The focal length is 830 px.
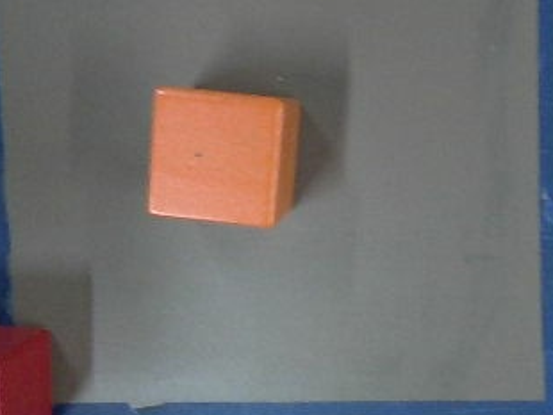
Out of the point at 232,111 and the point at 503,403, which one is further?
the point at 503,403

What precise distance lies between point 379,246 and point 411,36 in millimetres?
91

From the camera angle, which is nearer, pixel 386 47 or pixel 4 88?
pixel 386 47

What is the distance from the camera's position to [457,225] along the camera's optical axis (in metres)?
0.350

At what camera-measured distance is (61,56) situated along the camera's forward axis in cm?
36.9

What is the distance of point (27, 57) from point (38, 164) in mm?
46

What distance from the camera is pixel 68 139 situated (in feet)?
1.225

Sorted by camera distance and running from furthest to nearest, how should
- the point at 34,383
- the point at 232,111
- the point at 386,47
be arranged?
1. the point at 34,383
2. the point at 386,47
3. the point at 232,111

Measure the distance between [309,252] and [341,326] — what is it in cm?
3.6

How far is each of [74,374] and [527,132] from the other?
22.8cm

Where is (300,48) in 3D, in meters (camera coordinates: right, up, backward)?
(0.010, 0.067, -0.351)

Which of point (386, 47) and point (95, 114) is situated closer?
point (386, 47)

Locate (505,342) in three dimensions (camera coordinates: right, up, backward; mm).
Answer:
(100, -59, -353)

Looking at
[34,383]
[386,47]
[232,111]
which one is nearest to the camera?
[232,111]

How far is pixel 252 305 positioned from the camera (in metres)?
0.369

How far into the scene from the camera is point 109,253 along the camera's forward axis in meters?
0.377

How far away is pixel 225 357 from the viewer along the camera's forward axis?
374mm

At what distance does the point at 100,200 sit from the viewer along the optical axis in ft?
1.229

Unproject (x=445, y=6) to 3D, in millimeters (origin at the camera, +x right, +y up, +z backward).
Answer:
(70, 84, -340)

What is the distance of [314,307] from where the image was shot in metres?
0.364

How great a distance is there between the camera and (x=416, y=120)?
0.347m

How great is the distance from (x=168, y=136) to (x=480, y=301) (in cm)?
15.0

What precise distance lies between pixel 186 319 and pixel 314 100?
4.44 inches
